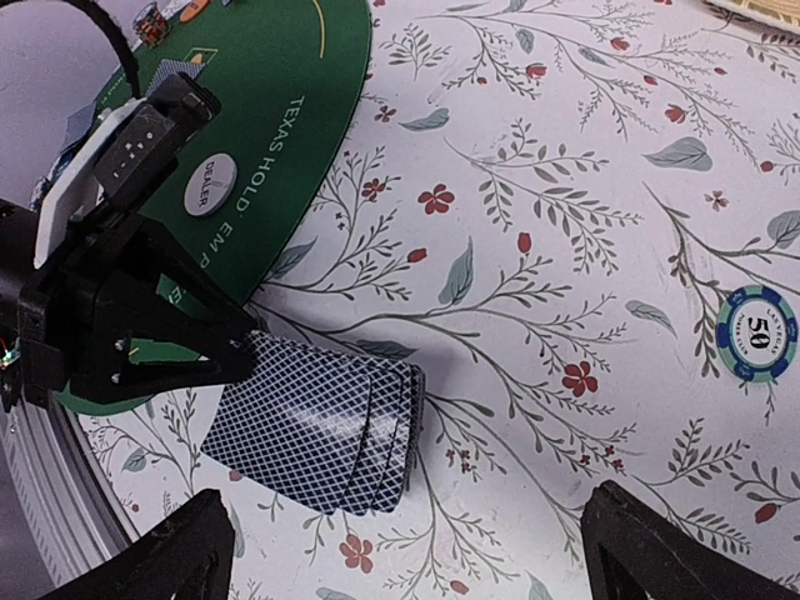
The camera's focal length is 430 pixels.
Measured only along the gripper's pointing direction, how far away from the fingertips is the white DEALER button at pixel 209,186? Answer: 8.0 in
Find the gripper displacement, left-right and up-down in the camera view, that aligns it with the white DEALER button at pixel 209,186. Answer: left: 5.1 in, then up: 1.7 in
